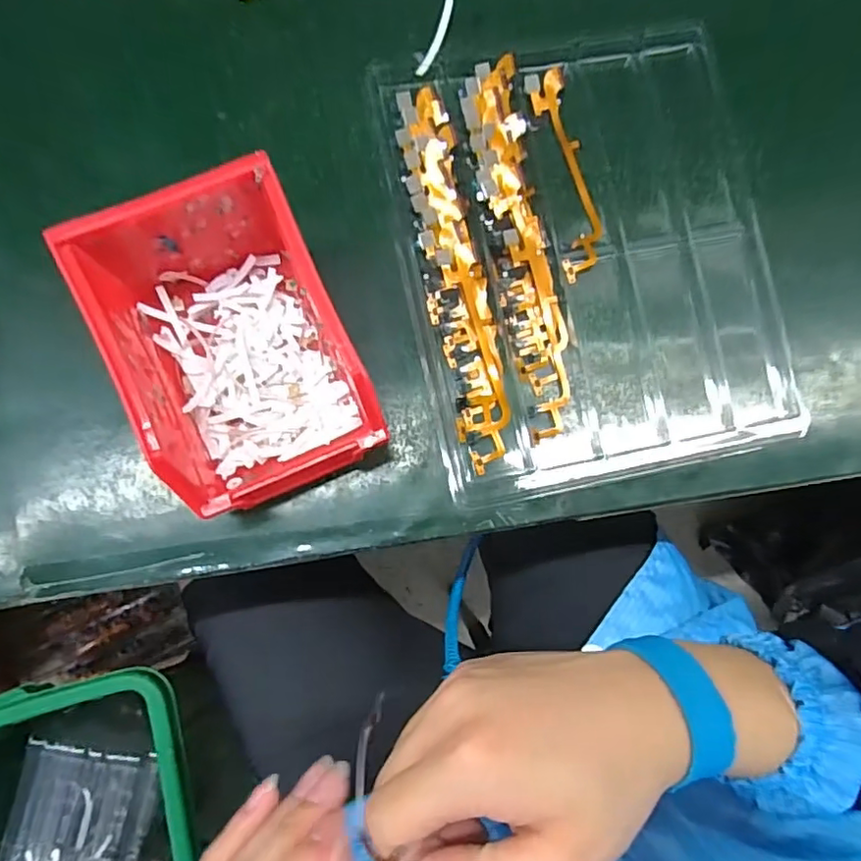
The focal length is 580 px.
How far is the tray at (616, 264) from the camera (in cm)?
35.8
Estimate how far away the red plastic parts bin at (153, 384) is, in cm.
29.9
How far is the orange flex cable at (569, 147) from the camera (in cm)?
35.7
